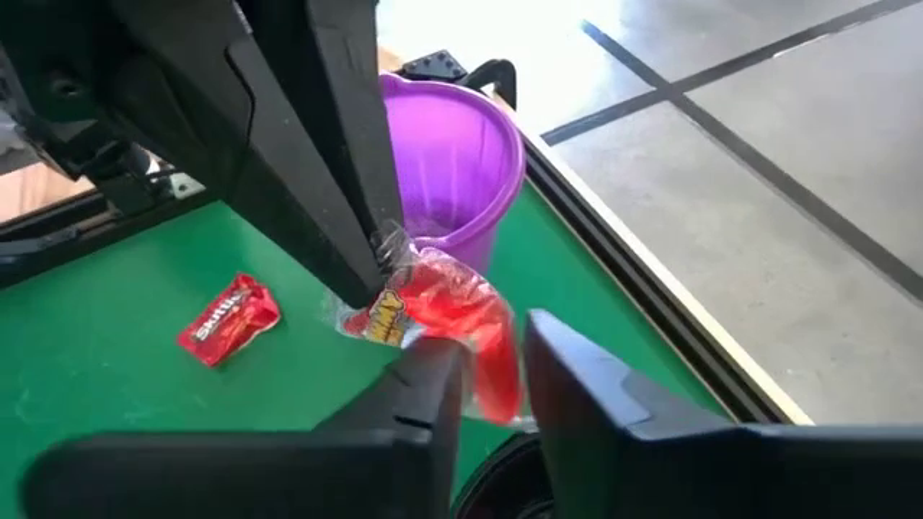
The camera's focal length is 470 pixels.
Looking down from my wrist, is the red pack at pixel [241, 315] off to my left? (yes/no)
Yes.
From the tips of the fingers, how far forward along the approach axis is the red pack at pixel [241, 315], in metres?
0.260 metres.
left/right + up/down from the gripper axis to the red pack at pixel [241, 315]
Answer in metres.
Left by 0.197 metres, down by 0.132 metres.
